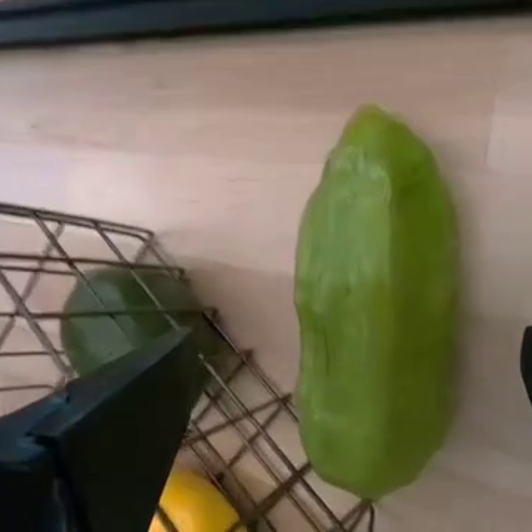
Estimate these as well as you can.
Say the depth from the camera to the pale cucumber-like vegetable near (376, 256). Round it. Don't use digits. five inches
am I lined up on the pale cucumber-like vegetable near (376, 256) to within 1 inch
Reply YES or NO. YES
